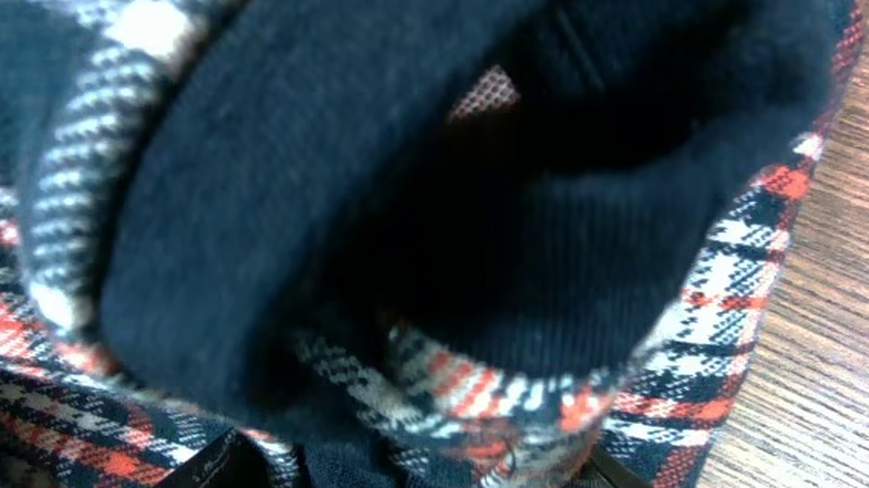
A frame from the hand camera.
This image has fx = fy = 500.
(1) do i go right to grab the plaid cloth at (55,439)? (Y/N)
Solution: N.
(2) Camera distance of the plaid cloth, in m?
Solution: 0.116 metres.
